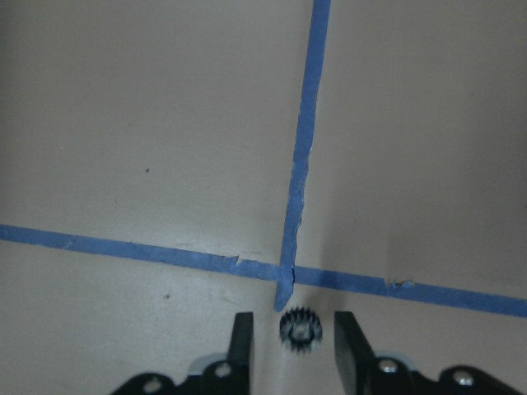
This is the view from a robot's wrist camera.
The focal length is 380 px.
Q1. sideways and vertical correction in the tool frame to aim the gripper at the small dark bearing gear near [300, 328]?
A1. 0.8 cm right; 2.1 cm down

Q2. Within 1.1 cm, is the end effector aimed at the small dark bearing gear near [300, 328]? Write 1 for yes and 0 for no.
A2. 0

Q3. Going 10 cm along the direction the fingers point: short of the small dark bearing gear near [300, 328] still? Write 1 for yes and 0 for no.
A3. 0

